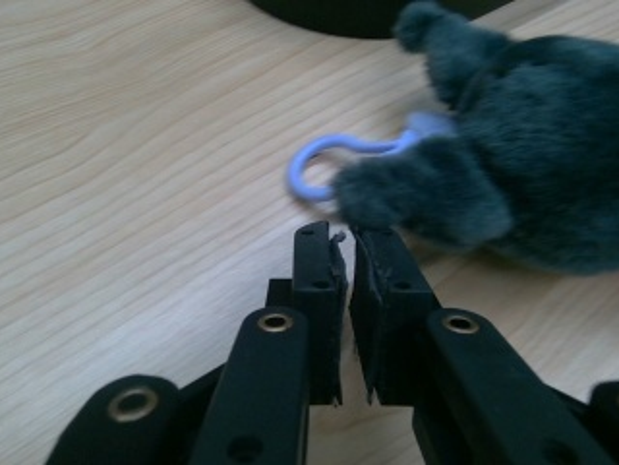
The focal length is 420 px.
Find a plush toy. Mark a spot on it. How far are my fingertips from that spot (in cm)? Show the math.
Where the fingertips would meet: pixel (337, 260), depth ≈ 11.4 cm
Plush toy: pixel (540, 165), depth ≈ 9.4 cm
Ahead = object depth - fingertip depth = 9.4 - 11.4 = -2.0 cm
Right of the fingertips ≈ 4.4 cm
Down from the fingertips ≈ -2.3 cm
Total distance = √(ahead² + right² + down²) = √((-2.0)² + 4.4² + (-2.3)²) = 5.4 cm
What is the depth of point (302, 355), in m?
0.063
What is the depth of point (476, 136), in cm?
10.4
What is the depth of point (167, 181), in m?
0.144
